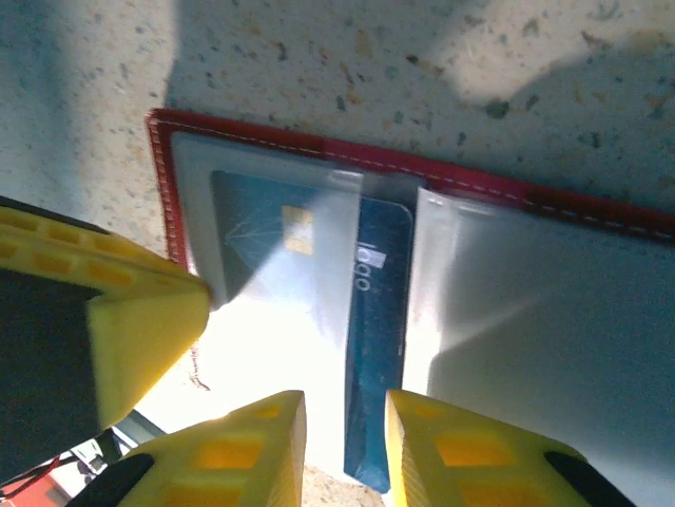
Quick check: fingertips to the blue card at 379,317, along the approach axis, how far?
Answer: 0.8 cm
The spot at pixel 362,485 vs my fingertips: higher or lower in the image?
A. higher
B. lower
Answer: B
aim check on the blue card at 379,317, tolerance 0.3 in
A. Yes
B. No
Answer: B
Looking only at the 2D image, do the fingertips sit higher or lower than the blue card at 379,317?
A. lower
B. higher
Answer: A
